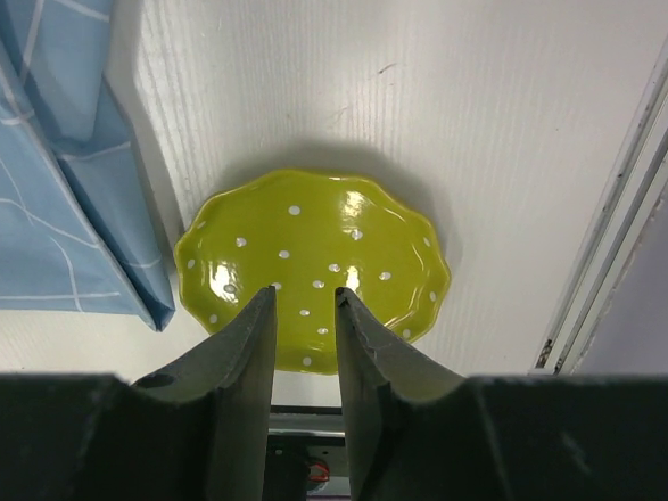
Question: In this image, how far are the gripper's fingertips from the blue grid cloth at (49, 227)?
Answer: Roughly 235 millimetres.

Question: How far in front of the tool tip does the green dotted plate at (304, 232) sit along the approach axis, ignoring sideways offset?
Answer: Roughly 117 millimetres ahead of the tips.

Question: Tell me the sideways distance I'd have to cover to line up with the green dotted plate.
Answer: 2 millimetres left.

